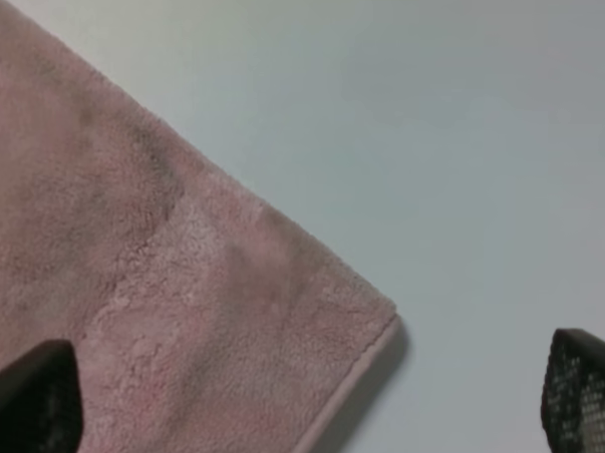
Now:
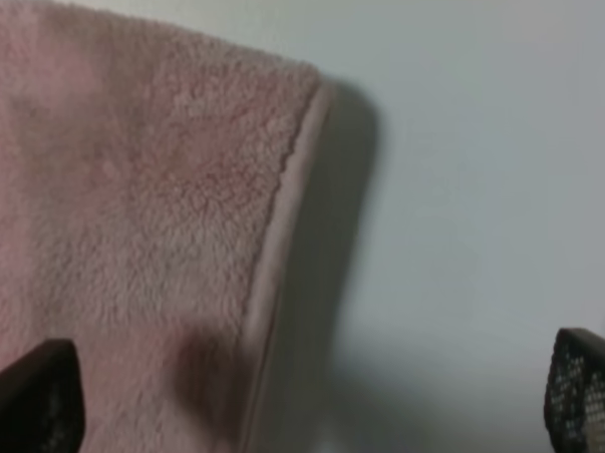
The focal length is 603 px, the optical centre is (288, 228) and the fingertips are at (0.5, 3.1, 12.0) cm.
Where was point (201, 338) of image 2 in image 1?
[281, 425]
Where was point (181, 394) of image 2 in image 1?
out of view
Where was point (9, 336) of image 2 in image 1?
[165, 373]
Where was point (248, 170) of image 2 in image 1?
[347, 343]
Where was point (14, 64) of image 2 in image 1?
[237, 226]
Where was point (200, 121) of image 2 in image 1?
[332, 305]
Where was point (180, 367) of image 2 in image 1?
[263, 437]
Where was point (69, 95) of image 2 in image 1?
[267, 259]
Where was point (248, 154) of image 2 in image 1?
[351, 334]
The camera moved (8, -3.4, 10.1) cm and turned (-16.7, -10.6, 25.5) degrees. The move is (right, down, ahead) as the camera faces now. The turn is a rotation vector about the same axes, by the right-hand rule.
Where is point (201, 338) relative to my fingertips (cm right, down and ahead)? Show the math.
In image 1: (281, 425)
Lens distortion: small
Corrected for the turn = (281, 425) rotated by (16.7, 10.6, -25.5) degrees = (435, 210)
Shift in x = 435 − 201 = 234 px
Pixels from centre = 435 − 288 = 147 px
Depth = (focal length × move right − pixels from centre × move ahead) / shift = (603 × 8 − 147 × 10.1) / 234 = (4824 − 1484.7) / 234 = 3339.3 / 234 = 14.3 cm
Right of the camera = (x − centre x) × depth / focal length = (201 − 288) × 14.3 / 603 = -2.1 cm
Down from the camera = (y − centre y) × depth / focal length = (338 − 228) × 14.3 / 603 = 2.6 cm
Offset = (right, down, depth) − fingertips = (-2.1, 2.6, 14.3) − (0.5, 3.1, 12.0) = (-2.6, -0.5, 2.3) cm
If I closed now, would that point be between the fingertips? no
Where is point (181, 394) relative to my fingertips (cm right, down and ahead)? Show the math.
In image 1: out of view, so can't triangulate
Depth ≈ 14.7 cm
Right of the camera = (x − centre x) × depth / focal length = (181 − 288) × 14.7 / 603 = -2.6 cm
Down from the camera = (y − centre y) × depth / focal length = (394 − 228) × 14.7 / 603 = 4.0 cm
Offset = (right, down, depth) − fingertips = (-2.6, 4.0, 14.7) − (0.5, 3.1, 12.0) = (-3.1, 0.9, 2.7) cm
If I closed now, would that point be between the fingertips? no
